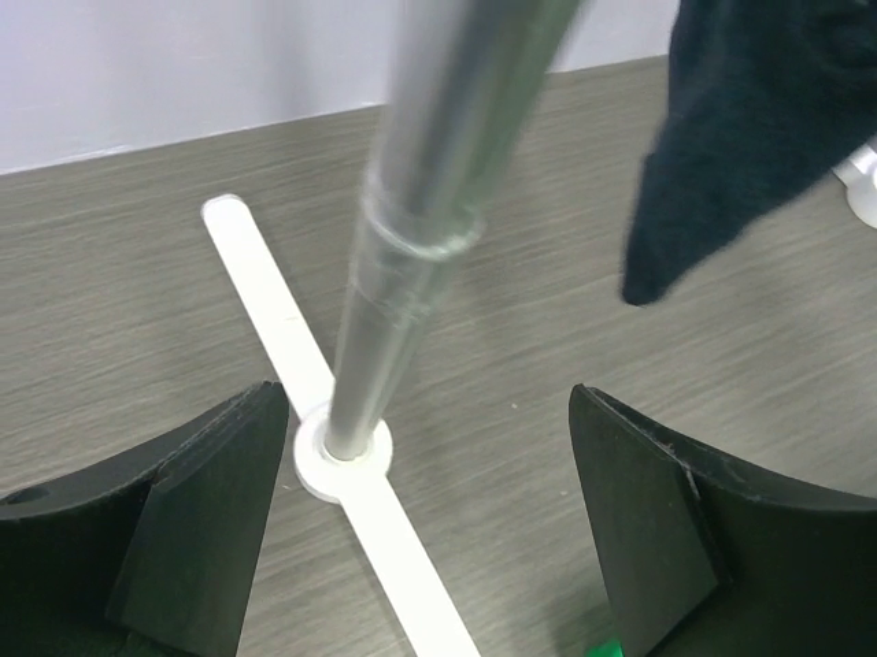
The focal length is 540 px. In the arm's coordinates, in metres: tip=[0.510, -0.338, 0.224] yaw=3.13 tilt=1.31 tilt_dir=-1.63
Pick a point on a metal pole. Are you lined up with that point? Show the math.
Metal pole: pixel (411, 260)
Spot straight below the gripper: (381, 491)
Gap right in the picture: about -0.010 m (measured parallel to the ground, though from here the point appears right of the landing spot)
Gap up in the picture: about 0.016 m
Picture right, in the arm's axes = (cos(yaw), sin(yaw)) = (cos(3.13), sin(3.13)) = (-1.000, 0.012)
Picture up, in the arm's axes = (-sin(yaw), cos(yaw)) = (-0.012, -1.000)
Move = gap right * picture right + gap up * picture up = -0.010 * (-1.000, 0.012) + 0.016 * (-0.012, -1.000) = (0.010, -0.016) m
Target = tip + move = (0.510, -0.338) + (0.010, -0.016) = (0.520, -0.354) m
Distance to move = sqrt(0.010^2 + (-0.016)^2) = 0.019 m
Lined up (within 0.02 m)? 0.019 < 0.02, so yes
